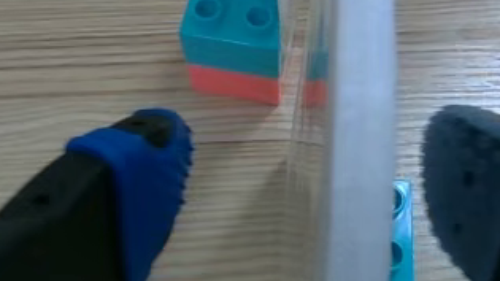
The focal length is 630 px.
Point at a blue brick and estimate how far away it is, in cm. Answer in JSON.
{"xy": [229, 32], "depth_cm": 19.0}
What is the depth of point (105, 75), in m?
0.23
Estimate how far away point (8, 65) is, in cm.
23.6
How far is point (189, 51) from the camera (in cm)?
20.0
